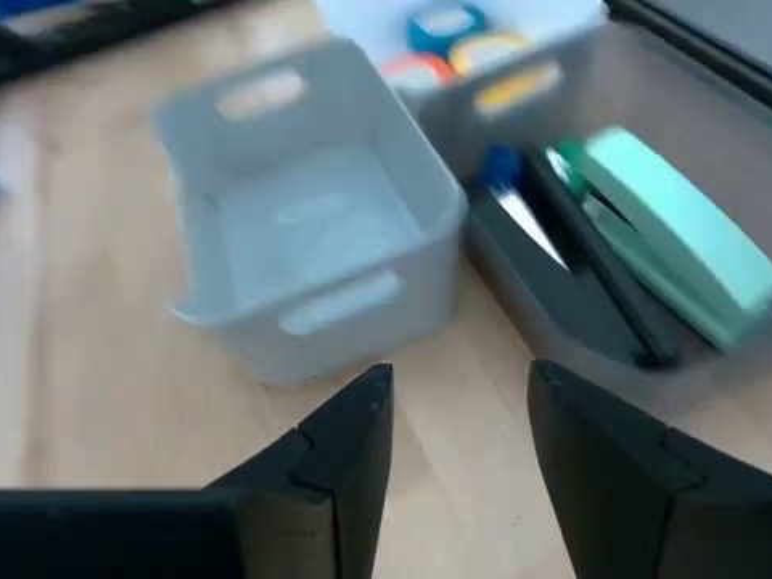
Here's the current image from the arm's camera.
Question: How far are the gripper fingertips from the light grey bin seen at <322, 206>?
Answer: 271 mm

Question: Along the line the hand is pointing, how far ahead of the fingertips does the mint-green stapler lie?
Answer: 139 mm

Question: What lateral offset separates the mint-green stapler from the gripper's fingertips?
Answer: Right by 119 mm

